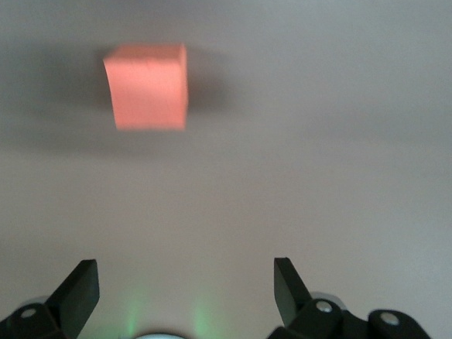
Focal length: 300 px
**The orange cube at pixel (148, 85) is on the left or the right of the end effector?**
left

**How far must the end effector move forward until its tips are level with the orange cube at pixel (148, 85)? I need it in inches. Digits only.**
3.7

